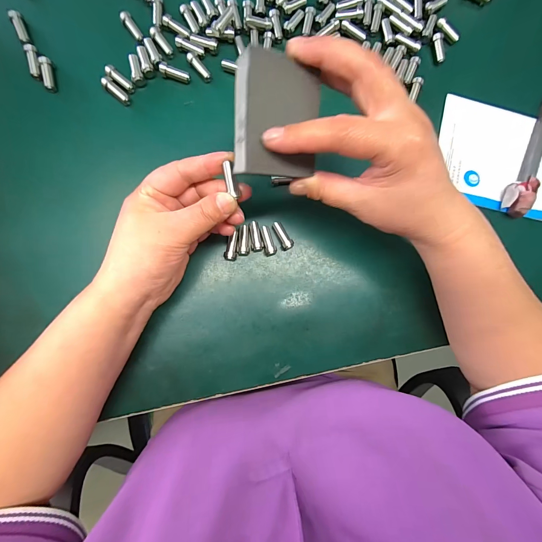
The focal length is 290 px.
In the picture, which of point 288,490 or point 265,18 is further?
point 265,18

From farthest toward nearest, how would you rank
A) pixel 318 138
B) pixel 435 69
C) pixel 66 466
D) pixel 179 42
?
pixel 435 69 → pixel 179 42 → pixel 66 466 → pixel 318 138

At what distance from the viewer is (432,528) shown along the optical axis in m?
0.16

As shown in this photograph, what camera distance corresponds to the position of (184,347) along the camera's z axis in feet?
0.85

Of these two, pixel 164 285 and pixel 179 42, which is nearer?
pixel 164 285

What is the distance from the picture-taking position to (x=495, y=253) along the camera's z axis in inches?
8.22

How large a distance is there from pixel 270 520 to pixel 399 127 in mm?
237

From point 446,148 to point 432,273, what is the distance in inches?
5.78

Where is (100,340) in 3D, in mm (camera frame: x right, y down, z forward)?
(-117, 48, 199)

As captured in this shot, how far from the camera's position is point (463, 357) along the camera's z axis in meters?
0.26

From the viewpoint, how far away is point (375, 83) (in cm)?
16.6

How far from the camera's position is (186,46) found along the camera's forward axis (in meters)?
0.27

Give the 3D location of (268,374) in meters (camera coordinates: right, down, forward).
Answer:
(-0.002, 0.093, 0.262)

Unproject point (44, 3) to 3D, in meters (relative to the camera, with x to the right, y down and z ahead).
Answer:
(-0.213, -0.251, 0.274)

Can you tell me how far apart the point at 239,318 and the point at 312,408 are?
3.78 inches

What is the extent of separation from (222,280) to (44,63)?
24.8 centimetres

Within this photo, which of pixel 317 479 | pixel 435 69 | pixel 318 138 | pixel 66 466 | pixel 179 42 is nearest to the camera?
pixel 318 138

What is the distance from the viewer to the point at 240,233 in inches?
10.37

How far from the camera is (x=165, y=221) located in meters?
0.20

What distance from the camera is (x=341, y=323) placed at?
27.1 cm

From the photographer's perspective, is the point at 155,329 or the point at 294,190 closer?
the point at 294,190

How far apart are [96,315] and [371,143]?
0.665ft

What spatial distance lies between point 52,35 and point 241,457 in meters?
0.40
